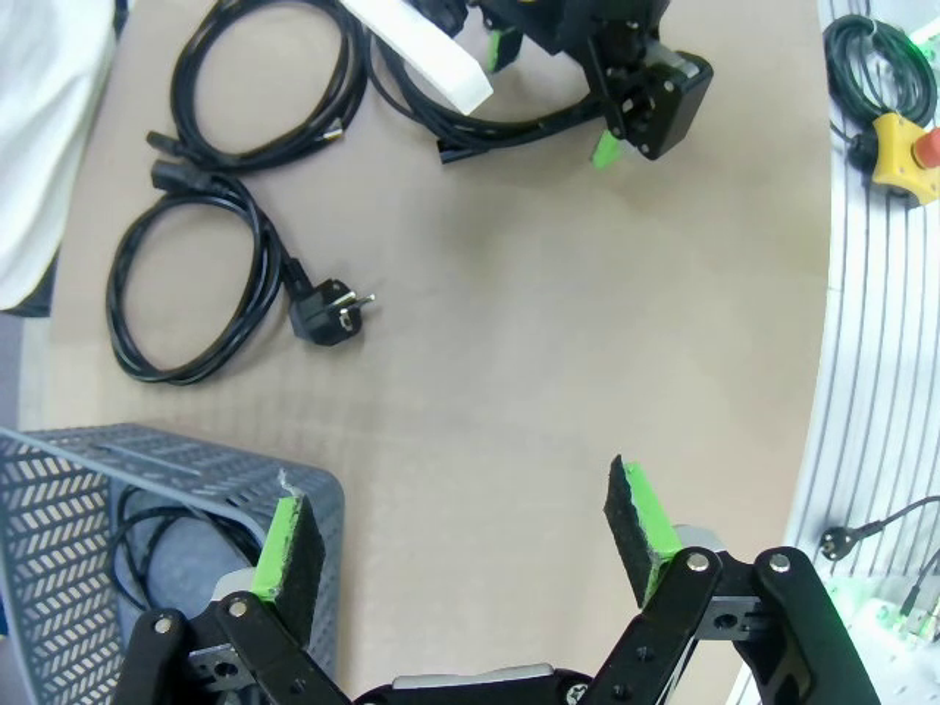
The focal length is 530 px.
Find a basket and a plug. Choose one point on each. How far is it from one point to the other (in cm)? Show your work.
Basket: at (63, 478), depth ≈ 29.7 cm
Plug: at (325, 312), depth ≈ 30.1 cm
Offset across the image ≈ 23.7 cm
Depth offset = 30.1 - 29.7 = 0.4 cm
Distance = sqrt(offset across the image^2 + depth offset^2) = sqrt(23.7^2 + 0.4^2) = 23.7 cm
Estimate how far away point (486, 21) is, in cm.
25.1
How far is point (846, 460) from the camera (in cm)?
43.4
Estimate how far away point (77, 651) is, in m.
0.292
